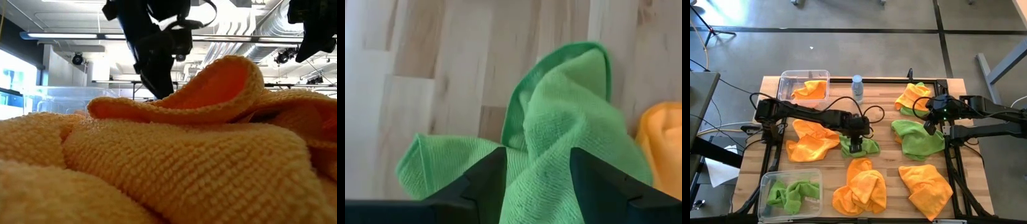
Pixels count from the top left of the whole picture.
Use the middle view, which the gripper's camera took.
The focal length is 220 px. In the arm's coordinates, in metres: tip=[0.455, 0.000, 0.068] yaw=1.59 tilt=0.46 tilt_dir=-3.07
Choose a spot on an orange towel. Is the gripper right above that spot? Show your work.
Orange towel: at (681, 145)
Going straight down, the gripper lands at: (539, 156)
Offset right in the picture: about 0.117 m
Offset up in the picture: about 0.006 m
Picture right, in the arm's axes = (cos(yaw), sin(yaw)) = (cos(1.59), sin(1.59)) = (-0.019, 1.000)
Picture up, in the arm's axes = (-sin(yaw), cos(yaw)) = (-1.000, -0.019)
Move = offset right * picture right + offset up * picture up = 0.117 * (-0.019, 1.000) + 0.006 * (-1.000, -0.019) = (-0.008, 0.117) m
New position = tip + move = (0.455, 0.000) + (-0.008, 0.117) = (0.447, 0.117) m
Length of the move = sqrt((-0.008)^2 + 0.117^2) = 0.117 m
Lined up (within 0.02 m)? 0.117 >= 0.02, so no
